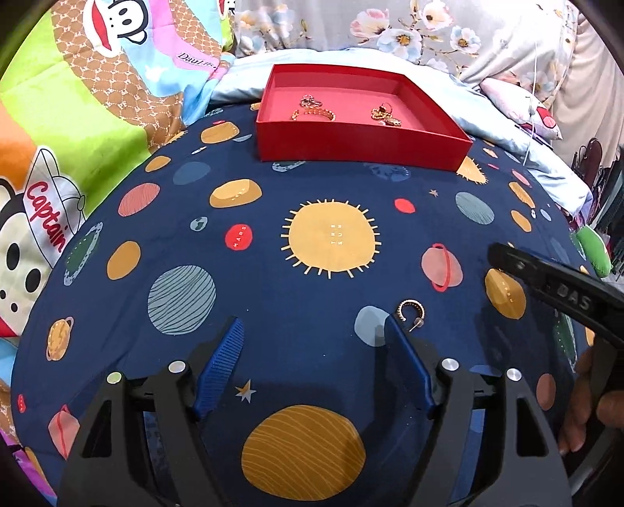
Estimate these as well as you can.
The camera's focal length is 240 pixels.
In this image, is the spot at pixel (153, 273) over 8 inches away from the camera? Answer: No.
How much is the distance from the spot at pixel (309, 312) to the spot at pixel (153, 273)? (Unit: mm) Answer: 108 millimetres.
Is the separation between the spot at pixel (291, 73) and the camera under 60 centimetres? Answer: Yes.
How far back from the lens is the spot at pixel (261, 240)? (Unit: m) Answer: 0.161 metres.
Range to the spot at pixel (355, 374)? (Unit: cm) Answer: 10.9 centimetres.
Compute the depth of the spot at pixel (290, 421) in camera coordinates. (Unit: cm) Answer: 9.2 centimetres.
